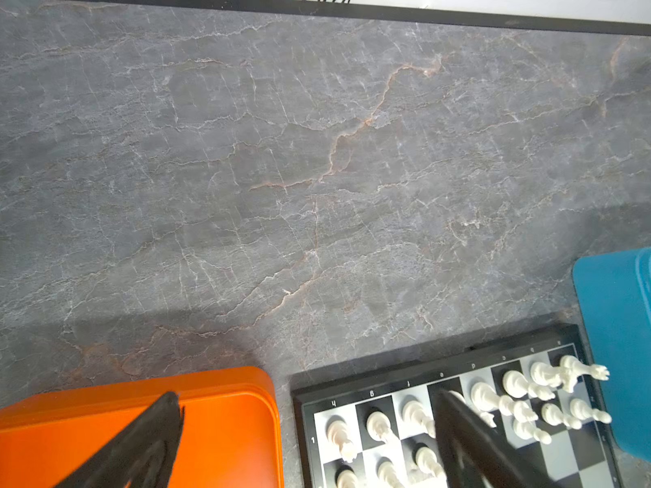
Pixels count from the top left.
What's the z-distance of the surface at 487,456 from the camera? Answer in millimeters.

69

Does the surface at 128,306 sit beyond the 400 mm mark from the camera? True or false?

False.

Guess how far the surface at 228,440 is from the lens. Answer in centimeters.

19.7

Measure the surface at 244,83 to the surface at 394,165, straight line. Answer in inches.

6.4

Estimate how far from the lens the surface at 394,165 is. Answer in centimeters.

27.8

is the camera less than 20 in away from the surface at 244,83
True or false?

True.

